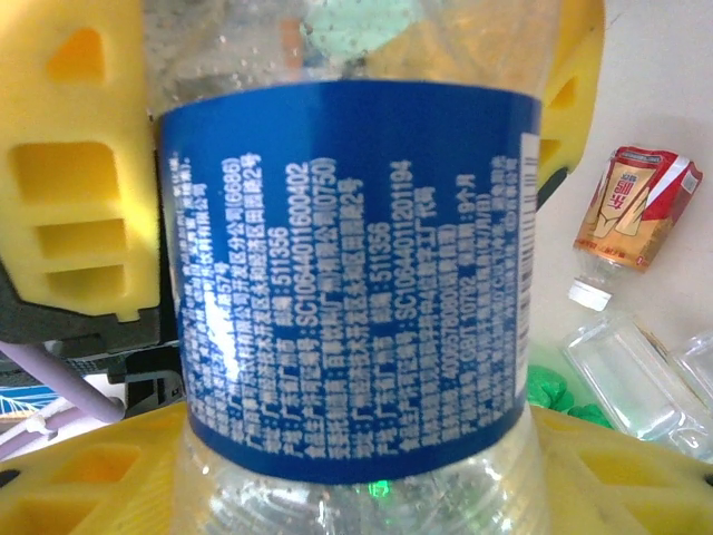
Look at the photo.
Q: Find which of the spot at pixel [560, 126] and the spot at pixel [615, 351] lies farther from the camera. Reply in plain English.
A: The spot at pixel [615, 351], it's more distant.
Q: From where this photo was taken, how far away is the spot at pixel [560, 476]? Measure in meters. Reply in plain English.
A: Maybe 0.064 metres.
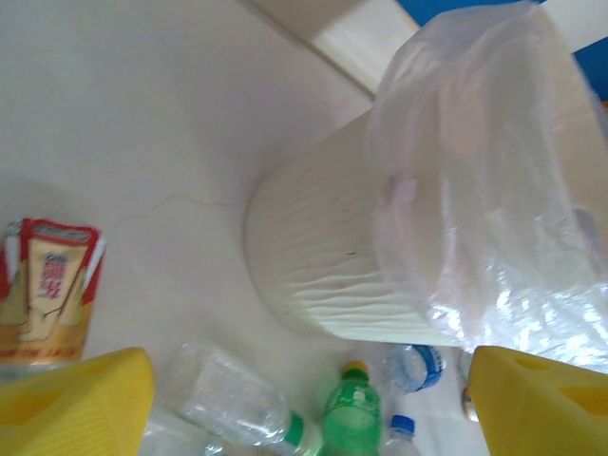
Q: Find which of the spot at pixel [515, 423] and the spot at pixel [540, 292] lies farther from the camera. Reply in plain English.
A: The spot at pixel [540, 292], it's more distant.
Q: From where this photo was taken, how far away is the spot at pixel [135, 261]? Measure in meters. Reply in plain English.
A: Maybe 0.324 metres.
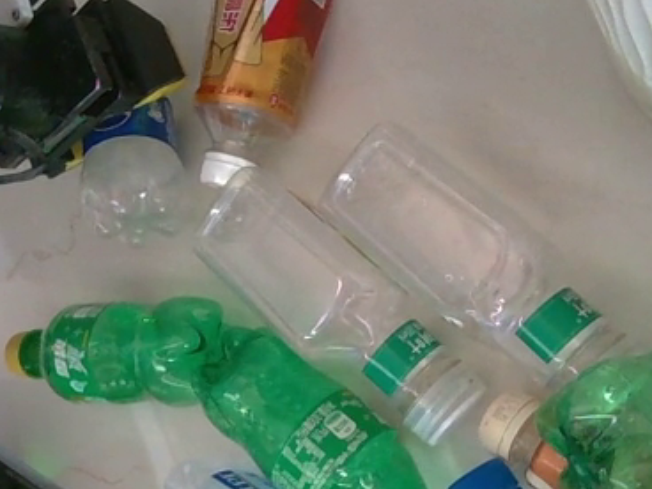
Q: From where this photo was taken, how far away is the spot at pixel [557, 427]? Measure in meters. Reply in plain English.
A: Maybe 0.244 metres.
